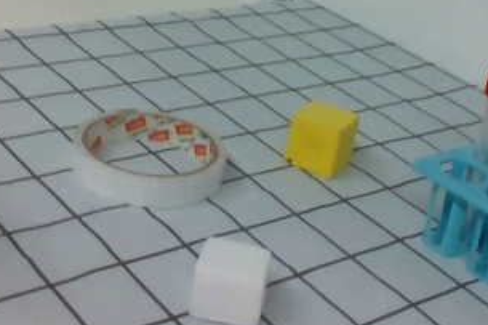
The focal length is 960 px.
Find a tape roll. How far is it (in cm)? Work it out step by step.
Position in the image: (192, 151)
Opposite edges: (74, 151), (224, 166)
Size in pixels = √((224 - 74)² + (166 - 151)²) = 151 px
Real size ≈ 8.8 cm
Depth = focal length × real size / size in pixels = 960 × 8.8 / 151 = 55.9 cm
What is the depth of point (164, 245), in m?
0.516
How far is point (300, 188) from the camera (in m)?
0.603
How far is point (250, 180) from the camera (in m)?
0.600
